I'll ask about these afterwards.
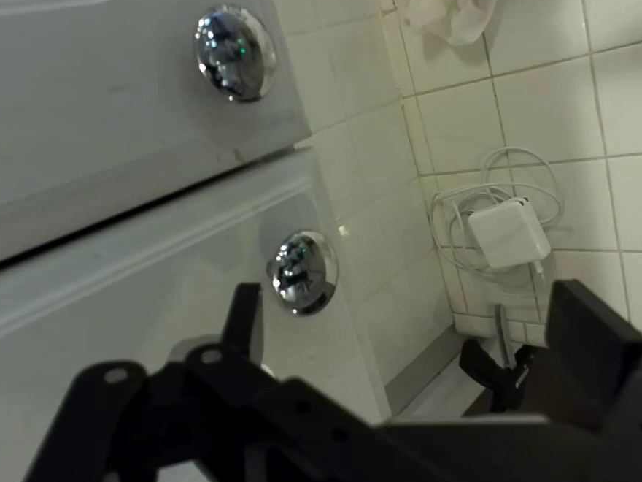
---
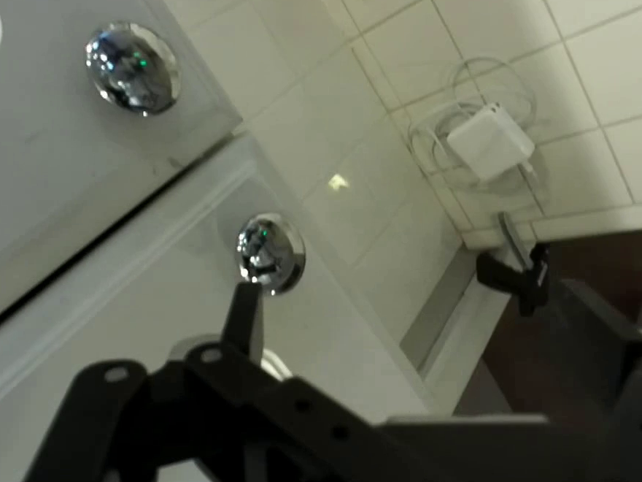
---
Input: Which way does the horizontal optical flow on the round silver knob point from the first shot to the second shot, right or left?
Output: Left
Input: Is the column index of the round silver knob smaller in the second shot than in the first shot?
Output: Yes
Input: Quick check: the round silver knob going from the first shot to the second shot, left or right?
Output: Left
